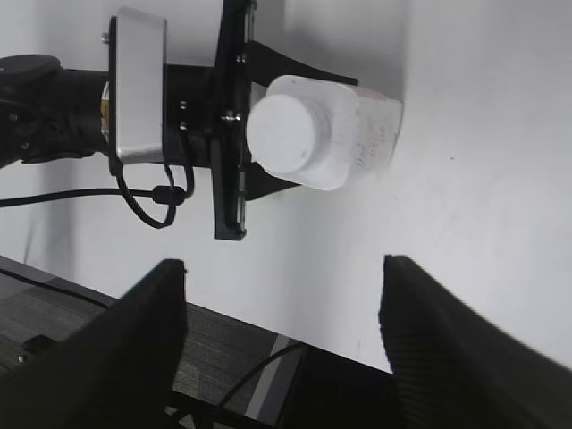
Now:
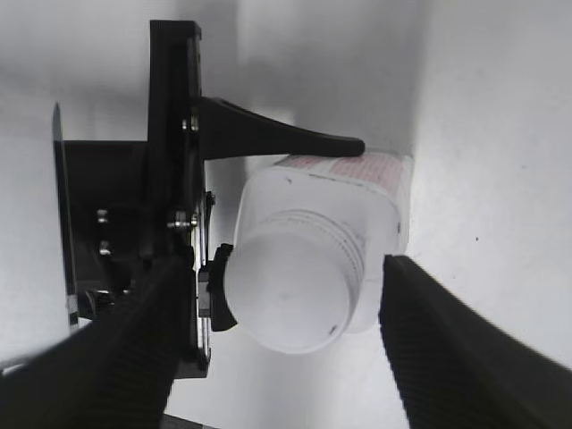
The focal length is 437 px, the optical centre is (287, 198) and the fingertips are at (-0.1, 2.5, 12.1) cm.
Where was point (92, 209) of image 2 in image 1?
[178, 100]
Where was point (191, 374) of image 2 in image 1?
[230, 236]
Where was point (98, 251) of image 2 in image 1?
[179, 128]
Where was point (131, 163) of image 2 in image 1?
[203, 80]
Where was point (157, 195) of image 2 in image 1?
[217, 97]
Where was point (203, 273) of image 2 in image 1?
[243, 167]
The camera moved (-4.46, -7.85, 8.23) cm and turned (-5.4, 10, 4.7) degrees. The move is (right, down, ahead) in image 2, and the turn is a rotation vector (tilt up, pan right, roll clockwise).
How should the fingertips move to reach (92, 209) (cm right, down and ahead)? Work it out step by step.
Same point in image 1: (178, 100)
Lens distortion: small
Without the rotation = (178, 100) rotated by (5.4, -10, -4.7) degrees = (78, 61)
Parallax in y = 61 − 209 = -148 px
Pixels from centre = 61 − 198 = -137 px
Depth = (focal length × move down − pixels from centre × move ahead) / parallax = (437 × (-7.85) − (-137) × 8.23) / (-148) = (-3430.45 − (-1127.51)) / (-148) = -2302.94 / (-148) = 15.6 cm
Right of the camera = (x − centre x) × depth / focal length = (92 − 287) × 15.6 / 437 = -7.0 cm
Down from the camera = (y − centre y) × depth / focal length = (209 − 198) × 15.6 / 437 = 0.4 cm
From the fingertips = (right, down, depth) − fingertips = (-7.0, 0.4, 15.6) − (-0.1, 2.5, 12.1) = (-6.9, -2.1, 3.5) cm
Would the fingertips close on that exact spot? no
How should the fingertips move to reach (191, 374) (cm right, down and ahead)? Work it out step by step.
Same point in image 1: (230, 236)
Lens distortion: small
Without the rotation = (230, 236) rotated by (5.4, -10, -4.7) degrees = (152, 203)
Parallax in y = 203 − 374 = -171 px
Pixels from centre = 203 − 198 = 5 px
Depth = (focal length × move down − pixels from centre × move ahead) / parallax = (437 × (-7.85) − 5 × 8.23) / (-171) = (-3430.45 − 41.15) / (-171) = -3471.6 / (-171) = 20.3 cm
Right of the camera = (x − centre x) × depth / focal length = (191 − 287) × 20.3 / 437 = -4.5 cm
Down from the camera = (y − centre y) × depth / focal length = (374 − 198) × 20.3 / 437 = 8.2 cm
From the fingertips = (right, down, depth) − fingertips = (-4.5, 8.2, 20.3) − (-0.1, 2.5, 12.1) = (-4.4, 5.7, 8.2) cm
Would the fingertips close on that exact spot? no
